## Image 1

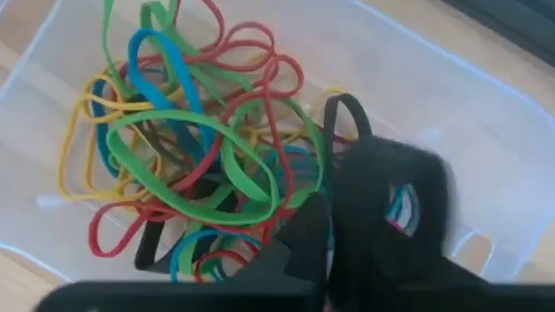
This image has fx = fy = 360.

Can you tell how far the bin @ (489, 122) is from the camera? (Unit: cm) 19.2
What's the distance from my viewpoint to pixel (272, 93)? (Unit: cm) 18.6
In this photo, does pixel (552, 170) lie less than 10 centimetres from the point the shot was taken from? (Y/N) N
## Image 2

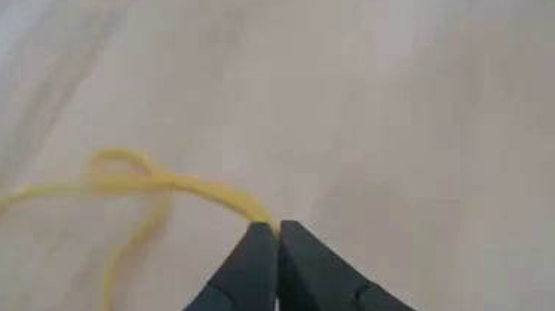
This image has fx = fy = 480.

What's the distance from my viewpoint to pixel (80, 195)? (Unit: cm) 13.9
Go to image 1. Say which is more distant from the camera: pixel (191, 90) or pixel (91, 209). pixel (91, 209)
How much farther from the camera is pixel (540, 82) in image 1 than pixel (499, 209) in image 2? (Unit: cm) 3.3
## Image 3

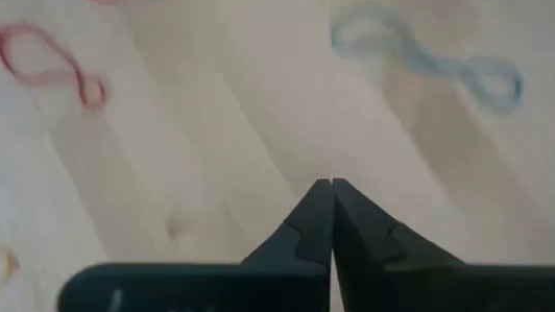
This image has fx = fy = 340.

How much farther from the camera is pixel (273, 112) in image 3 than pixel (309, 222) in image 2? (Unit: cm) 10.8
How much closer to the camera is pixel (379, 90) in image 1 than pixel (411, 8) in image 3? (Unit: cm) 5.5
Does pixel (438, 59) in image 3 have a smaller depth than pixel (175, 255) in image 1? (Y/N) N
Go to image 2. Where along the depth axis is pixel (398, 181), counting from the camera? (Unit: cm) 15.9
